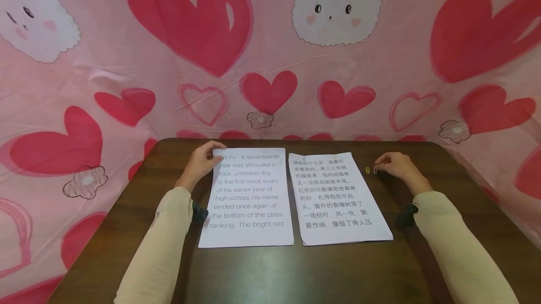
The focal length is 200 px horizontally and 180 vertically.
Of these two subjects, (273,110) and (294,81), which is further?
(273,110)

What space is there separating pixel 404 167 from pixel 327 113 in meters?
0.268

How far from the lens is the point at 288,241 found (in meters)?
0.442

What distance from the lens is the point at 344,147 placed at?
677 millimetres

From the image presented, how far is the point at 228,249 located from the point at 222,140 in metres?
0.415

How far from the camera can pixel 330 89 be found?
0.552 m

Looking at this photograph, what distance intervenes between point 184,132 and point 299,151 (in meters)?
0.411

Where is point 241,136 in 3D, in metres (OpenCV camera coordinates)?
(-0.107, -0.060, 0.699)

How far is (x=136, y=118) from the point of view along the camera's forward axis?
1.931 ft

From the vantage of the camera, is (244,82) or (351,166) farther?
(351,166)

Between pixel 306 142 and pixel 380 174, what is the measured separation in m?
0.258

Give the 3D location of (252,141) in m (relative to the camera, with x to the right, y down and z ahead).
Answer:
(-0.068, -0.038, 0.713)

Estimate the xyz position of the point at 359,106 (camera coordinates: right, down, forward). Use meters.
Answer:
(0.261, -0.147, 0.579)

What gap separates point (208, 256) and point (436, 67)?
728mm

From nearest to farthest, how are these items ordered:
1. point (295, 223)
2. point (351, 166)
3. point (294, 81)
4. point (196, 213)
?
point (196, 213), point (295, 223), point (294, 81), point (351, 166)

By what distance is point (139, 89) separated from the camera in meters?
0.524

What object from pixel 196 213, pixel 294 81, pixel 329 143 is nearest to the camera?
pixel 196 213

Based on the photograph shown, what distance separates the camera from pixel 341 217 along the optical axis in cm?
48.9

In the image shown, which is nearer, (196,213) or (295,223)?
(196,213)

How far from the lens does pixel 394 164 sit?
0.506 m

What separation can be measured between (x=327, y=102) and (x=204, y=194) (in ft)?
1.507

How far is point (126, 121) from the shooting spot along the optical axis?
0.582 meters

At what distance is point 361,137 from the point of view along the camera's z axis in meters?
0.685
